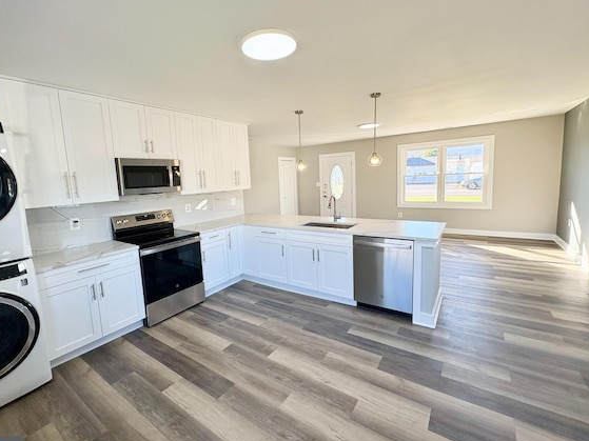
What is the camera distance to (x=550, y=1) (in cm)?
154

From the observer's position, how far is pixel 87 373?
2.16 meters

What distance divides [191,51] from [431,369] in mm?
2962

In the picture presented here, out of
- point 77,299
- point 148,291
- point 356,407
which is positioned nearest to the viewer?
point 356,407

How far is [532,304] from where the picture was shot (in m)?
3.19

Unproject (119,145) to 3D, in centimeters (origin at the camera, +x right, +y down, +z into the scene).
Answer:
(-188, -80, 275)

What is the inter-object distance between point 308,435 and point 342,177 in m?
6.50

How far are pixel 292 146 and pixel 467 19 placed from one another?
20.0 feet

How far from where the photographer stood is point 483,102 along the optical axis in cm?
376

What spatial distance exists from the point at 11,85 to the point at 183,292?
2.43 metres

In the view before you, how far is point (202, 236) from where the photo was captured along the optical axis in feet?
10.9

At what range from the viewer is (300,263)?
3465 mm

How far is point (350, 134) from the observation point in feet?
19.7

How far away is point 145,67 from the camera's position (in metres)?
2.02

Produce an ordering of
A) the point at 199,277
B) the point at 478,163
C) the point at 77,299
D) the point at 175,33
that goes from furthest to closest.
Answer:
the point at 478,163, the point at 199,277, the point at 77,299, the point at 175,33

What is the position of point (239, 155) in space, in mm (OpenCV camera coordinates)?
(-894, -1051, 4232)

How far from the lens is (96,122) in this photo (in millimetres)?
2558

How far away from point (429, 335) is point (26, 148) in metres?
3.93

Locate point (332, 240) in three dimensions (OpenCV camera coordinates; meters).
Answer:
(0.42, 0.22, 3.19)

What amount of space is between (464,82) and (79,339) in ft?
14.4

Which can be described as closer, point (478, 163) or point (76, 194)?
point (76, 194)

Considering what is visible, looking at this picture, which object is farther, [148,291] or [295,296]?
[295,296]
